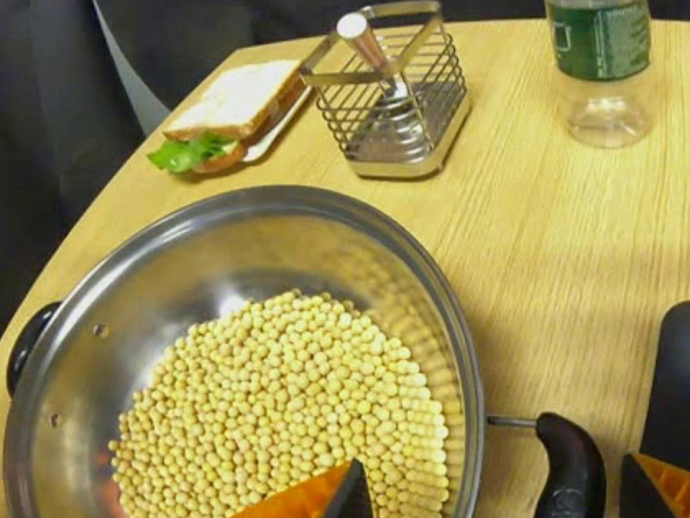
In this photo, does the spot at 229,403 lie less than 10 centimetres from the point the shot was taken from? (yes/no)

No.

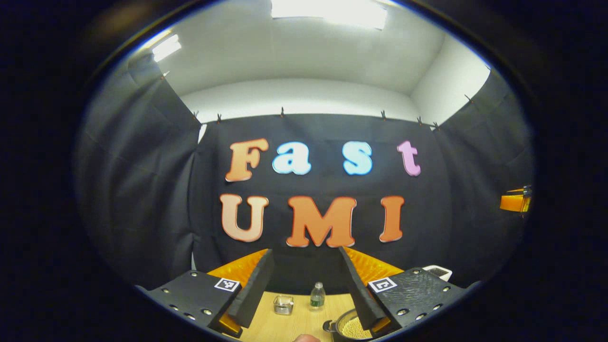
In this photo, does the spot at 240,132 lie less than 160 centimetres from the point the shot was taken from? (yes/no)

Yes.

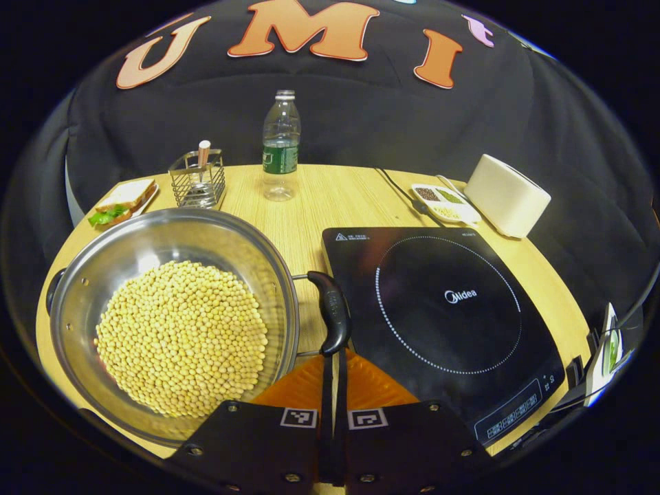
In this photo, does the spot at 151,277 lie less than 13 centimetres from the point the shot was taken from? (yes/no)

No.

